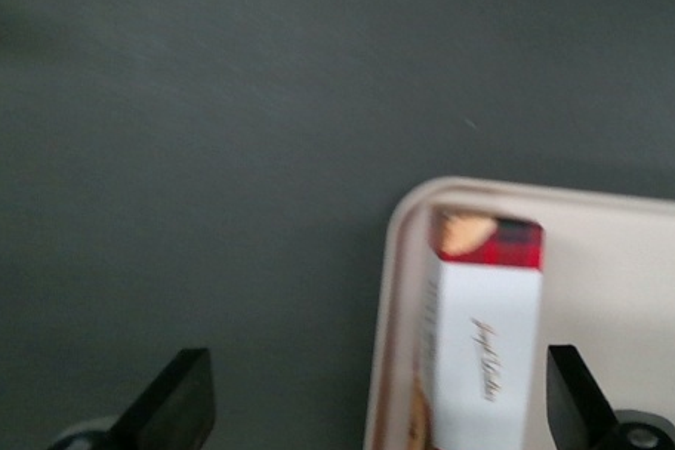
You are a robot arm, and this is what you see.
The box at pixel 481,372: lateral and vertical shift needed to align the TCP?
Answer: right by 1.5 inches, down by 1.6 inches
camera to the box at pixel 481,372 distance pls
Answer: ~9.0 inches
